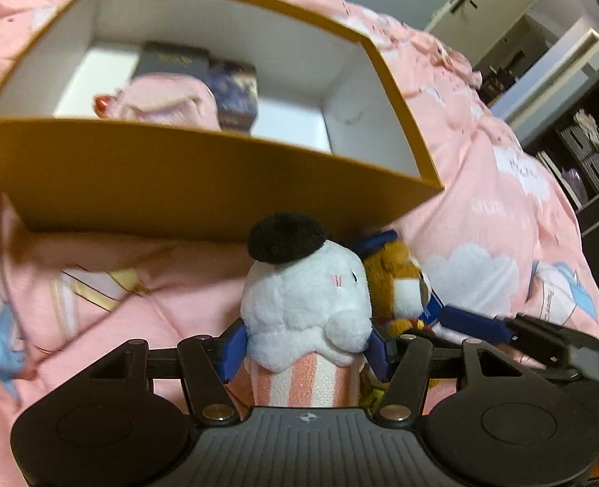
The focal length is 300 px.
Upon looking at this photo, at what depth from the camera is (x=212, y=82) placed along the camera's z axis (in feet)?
0.861

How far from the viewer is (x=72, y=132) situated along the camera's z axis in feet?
0.326

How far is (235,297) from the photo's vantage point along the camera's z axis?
20.5cm

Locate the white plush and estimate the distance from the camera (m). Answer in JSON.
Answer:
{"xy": [306, 301], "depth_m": 0.127}

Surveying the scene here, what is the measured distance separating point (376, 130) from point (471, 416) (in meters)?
0.270

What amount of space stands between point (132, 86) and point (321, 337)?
0.223 meters

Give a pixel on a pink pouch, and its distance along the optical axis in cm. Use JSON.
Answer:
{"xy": [165, 101], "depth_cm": 18.6}

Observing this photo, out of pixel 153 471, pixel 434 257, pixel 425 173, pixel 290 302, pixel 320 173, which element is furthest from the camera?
pixel 434 257

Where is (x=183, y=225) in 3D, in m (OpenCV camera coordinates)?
(-0.079, -0.012, 0.196)

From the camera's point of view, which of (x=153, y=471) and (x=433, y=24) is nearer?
(x=153, y=471)

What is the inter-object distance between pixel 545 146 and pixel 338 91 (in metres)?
2.193

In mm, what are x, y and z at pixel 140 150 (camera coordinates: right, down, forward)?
(-75, -44, 123)

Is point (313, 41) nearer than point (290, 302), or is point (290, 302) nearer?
point (290, 302)

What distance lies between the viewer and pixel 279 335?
0.408 ft

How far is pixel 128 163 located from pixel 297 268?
98mm

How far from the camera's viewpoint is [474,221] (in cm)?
25.8

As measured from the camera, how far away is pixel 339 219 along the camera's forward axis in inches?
8.94

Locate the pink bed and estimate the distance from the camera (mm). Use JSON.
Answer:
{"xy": [488, 225], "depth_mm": 256}

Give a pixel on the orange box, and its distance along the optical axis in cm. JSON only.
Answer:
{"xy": [210, 184], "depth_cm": 16.0}

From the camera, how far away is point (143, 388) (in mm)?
63

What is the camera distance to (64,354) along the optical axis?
0.138 meters
